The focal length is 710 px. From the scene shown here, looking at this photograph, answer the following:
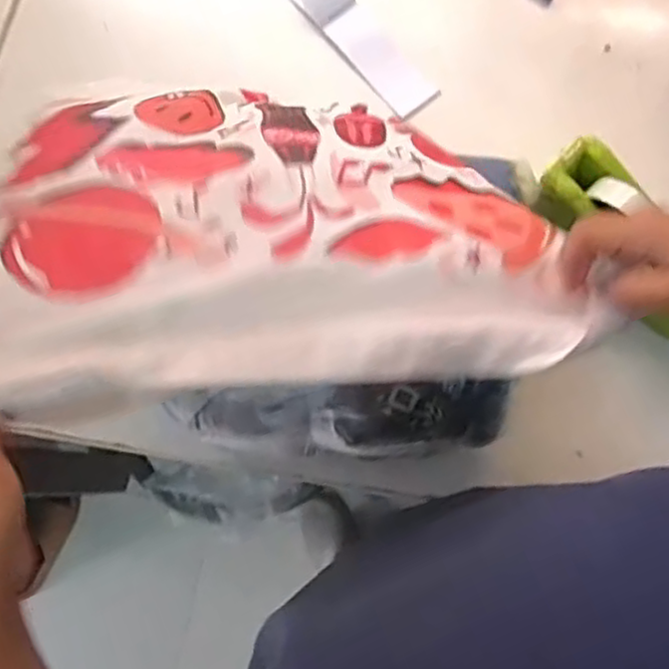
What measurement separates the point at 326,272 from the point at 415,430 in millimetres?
177

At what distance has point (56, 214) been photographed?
0.471m

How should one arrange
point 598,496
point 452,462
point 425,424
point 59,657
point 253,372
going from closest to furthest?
point 598,496 → point 253,372 → point 425,424 → point 452,462 → point 59,657

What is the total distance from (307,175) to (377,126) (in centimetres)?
9.4

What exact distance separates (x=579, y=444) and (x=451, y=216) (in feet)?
1.016

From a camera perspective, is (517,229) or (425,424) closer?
(517,229)

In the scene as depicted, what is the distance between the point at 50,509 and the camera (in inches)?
53.92

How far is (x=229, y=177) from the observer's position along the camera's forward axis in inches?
18.95

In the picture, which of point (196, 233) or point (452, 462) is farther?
point (452, 462)

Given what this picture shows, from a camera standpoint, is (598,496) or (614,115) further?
(614,115)

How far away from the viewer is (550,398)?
691 mm

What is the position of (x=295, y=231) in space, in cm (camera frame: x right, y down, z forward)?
(-2.3, -6.8, 45.8)

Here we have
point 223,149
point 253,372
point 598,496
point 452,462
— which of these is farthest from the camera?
point 452,462

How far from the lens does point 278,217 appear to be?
18.37 inches

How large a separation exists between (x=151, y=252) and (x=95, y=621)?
1108mm

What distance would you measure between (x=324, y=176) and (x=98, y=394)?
0.206 meters

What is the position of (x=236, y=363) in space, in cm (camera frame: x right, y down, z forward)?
(-5.2, 1.4, 40.6)

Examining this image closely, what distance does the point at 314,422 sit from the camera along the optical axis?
0.581 meters

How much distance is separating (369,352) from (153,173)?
0.195m

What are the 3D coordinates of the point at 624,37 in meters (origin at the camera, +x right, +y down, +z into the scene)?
(0.320, -0.329, 0.729)

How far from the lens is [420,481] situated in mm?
703

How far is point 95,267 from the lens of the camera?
44.5 cm

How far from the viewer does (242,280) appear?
433 millimetres
